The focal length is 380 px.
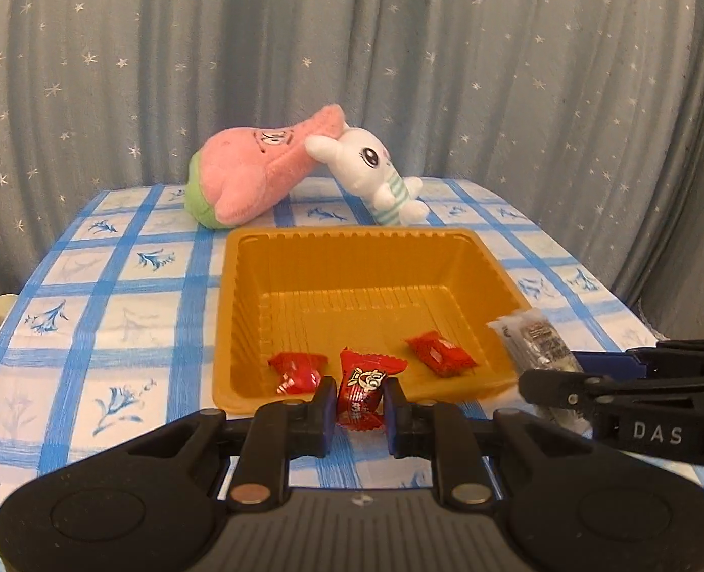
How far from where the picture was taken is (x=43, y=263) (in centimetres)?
39.5

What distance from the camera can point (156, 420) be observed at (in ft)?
0.850

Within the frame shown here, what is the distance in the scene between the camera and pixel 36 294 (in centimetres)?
34.2

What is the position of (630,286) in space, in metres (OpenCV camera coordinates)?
(1.093, -0.003, 1.186)

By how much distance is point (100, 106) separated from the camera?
0.532m

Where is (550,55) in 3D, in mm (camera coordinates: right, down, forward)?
(451, -534, 661)

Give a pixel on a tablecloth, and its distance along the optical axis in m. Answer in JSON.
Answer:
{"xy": [119, 328], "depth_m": 0.327}

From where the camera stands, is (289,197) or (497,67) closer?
(289,197)

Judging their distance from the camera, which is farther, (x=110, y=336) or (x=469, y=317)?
(x=469, y=317)

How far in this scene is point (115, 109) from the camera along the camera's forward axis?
0.544m

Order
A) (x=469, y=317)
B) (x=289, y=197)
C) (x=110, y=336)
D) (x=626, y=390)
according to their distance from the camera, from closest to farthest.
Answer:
(x=626, y=390) < (x=110, y=336) < (x=469, y=317) < (x=289, y=197)

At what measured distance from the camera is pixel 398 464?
25.7cm

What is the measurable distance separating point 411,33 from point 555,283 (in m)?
0.523

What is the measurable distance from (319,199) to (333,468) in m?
0.458

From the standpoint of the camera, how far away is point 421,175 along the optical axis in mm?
755

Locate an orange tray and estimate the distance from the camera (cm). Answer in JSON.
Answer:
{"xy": [493, 278], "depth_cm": 36.5}

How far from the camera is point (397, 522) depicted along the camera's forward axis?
5.2cm

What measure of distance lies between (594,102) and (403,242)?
88.3 centimetres

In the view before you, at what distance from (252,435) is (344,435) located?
21.0 centimetres
